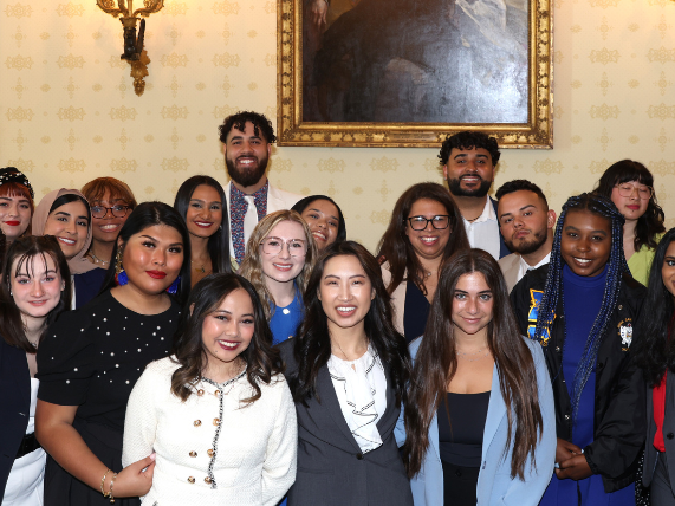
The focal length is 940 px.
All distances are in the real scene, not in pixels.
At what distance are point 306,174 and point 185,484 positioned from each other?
346 centimetres

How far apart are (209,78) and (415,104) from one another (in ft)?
4.37

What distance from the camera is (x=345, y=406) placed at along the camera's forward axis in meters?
3.02

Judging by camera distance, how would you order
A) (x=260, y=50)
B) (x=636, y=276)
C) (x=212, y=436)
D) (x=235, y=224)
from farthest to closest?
1. (x=260, y=50)
2. (x=235, y=224)
3. (x=636, y=276)
4. (x=212, y=436)

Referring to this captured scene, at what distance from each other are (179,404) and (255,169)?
2389 mm

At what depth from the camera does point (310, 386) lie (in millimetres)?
3042

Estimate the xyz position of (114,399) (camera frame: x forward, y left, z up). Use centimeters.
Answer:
(317, 75, -49)

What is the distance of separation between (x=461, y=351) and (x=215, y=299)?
89 cm

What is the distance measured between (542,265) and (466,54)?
7.15ft

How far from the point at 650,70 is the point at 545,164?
868 millimetres

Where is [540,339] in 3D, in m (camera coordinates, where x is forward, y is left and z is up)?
(3.51, -0.76, -0.33)

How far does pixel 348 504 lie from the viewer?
9.66ft

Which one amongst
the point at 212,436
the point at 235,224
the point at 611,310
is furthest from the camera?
the point at 235,224

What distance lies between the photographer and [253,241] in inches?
147

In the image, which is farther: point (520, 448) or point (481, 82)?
point (481, 82)

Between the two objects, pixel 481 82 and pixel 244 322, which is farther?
pixel 481 82

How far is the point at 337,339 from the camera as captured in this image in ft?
10.3

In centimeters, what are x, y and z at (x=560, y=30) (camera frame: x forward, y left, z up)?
(588, -139, 139)

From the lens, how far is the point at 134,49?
587 cm

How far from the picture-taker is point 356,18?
5.91 meters

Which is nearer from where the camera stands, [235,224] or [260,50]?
[235,224]

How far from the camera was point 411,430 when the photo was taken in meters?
3.12

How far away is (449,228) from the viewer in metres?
4.11
